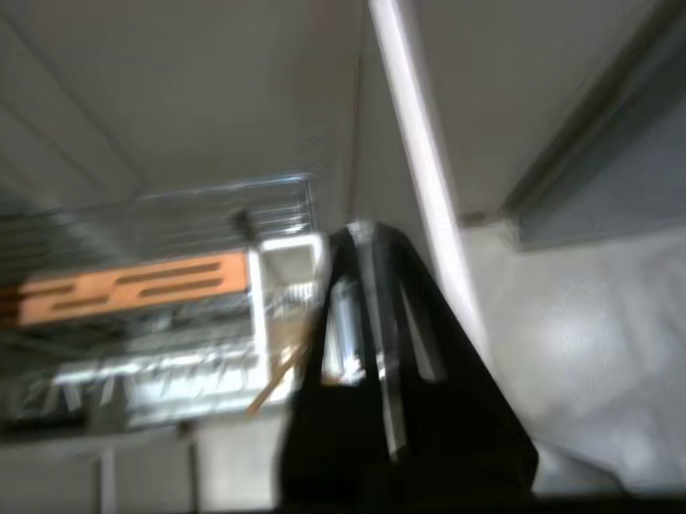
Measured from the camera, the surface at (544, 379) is 1016 mm away.
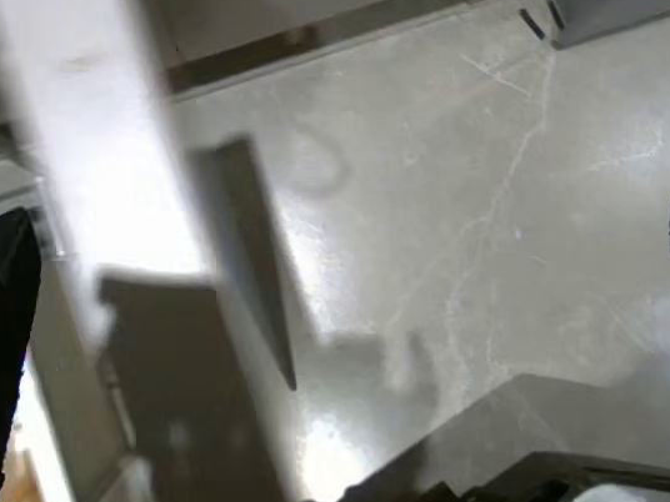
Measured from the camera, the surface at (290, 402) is 879 mm away.
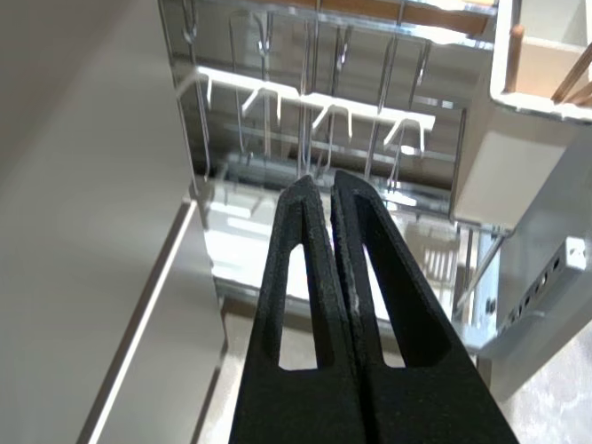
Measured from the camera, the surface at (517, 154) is 455 mm away.
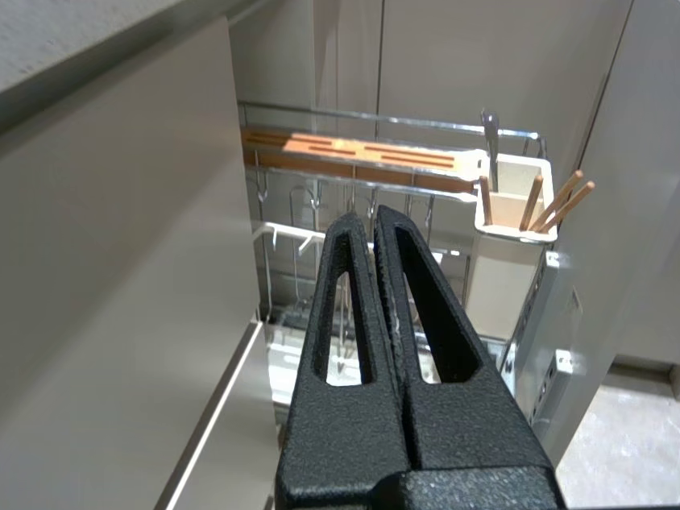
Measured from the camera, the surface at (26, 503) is 272 mm away.
